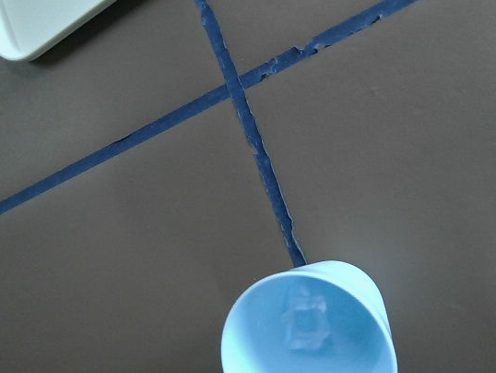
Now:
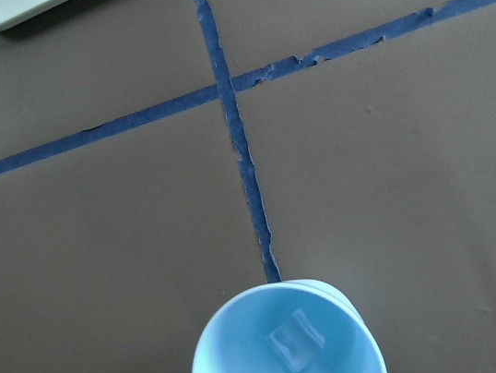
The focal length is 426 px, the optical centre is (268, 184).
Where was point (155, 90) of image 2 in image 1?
[172, 96]
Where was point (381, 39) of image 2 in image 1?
[378, 18]
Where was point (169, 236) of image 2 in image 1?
[200, 231]
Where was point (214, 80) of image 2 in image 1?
[223, 80]
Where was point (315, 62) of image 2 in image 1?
[316, 50]
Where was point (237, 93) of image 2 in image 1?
[246, 90]
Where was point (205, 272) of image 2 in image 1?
[236, 261]
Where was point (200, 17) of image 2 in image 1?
[204, 21]
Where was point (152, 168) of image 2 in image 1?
[178, 170]
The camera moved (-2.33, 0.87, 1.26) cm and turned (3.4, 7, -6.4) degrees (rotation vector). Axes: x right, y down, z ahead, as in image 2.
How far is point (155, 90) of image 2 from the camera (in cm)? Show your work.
Same point in image 1: (172, 96)
Lens distortion: small
Corrected for the turn = (172, 96) rotated by (-3.4, -7, 6.4) degrees = (126, 106)
Parallax in x = 126 - 155 = -29 px
Pixels from centre = 126 - 268 = -142 px
Depth = (focal length · move right - pixels from centre · move ahead) / parallax = (426 · (-2.33) - (-142) · 1.26) / (-29) = (-992.58 - (-178.92)) / (-29) = -813.66 / (-29) = 28.1 cm
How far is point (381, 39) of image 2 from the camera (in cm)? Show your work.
Same point in image 1: (378, 18)
Lens distortion: small
Corrected for the turn = (378, 18) rotated by (-3.4, -7, 6.4) degrees = (338, 60)
Parallax in x = 338 - 381 = -43 px
Pixels from centre = 338 - 268 = 70 px
Depth = (focal length · move right - pixels from centre · move ahead) / parallax = (426 · (-2.33) - 70 · 1.26) / (-43) = (-992.58 - 88.2) / (-43) = -1080.78 / (-43) = 25.1 cm
